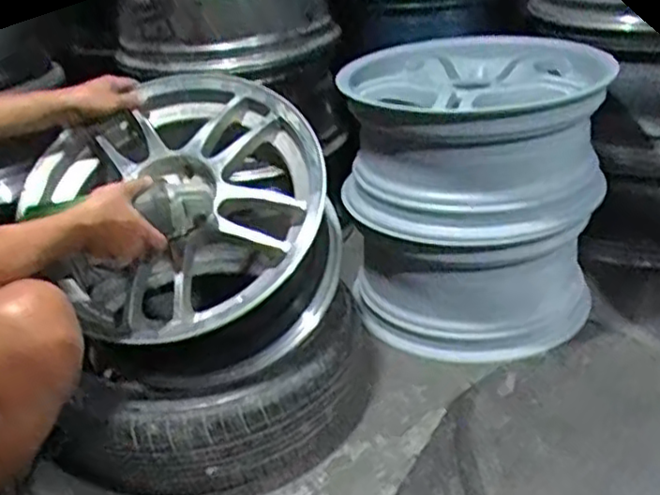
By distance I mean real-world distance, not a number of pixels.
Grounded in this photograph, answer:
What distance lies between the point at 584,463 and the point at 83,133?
0.97m

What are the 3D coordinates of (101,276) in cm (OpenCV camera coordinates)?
(-44.0, 5.5, 132.5)

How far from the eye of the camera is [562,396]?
1.10 m

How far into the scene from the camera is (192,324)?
925mm

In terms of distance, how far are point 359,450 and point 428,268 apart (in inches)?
13.78

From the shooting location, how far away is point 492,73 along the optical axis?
123.8 centimetres

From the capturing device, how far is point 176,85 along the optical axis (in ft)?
4.25

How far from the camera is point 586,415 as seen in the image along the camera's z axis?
1057 millimetres

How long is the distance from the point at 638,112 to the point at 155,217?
2.987 feet

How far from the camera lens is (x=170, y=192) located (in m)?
0.92

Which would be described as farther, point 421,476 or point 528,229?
point 528,229

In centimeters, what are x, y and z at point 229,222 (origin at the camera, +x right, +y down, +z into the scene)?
(-14.7, -3.6, 100.5)

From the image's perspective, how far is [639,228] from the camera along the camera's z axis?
1.40m

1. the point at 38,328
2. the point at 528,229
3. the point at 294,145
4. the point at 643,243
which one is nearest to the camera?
the point at 38,328

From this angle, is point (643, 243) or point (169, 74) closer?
point (169, 74)

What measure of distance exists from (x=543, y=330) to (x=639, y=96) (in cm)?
46.7

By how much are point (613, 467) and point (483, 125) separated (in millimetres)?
547

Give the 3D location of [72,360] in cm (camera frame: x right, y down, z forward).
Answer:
(-25.3, 11.1, 67.7)

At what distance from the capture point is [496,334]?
1.22 metres

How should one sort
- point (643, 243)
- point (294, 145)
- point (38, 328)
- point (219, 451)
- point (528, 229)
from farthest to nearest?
point (643, 243) > point (528, 229) > point (294, 145) > point (219, 451) > point (38, 328)

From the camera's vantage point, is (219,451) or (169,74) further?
(169,74)

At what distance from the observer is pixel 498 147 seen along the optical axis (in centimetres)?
113.9

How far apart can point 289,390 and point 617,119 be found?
0.81 metres
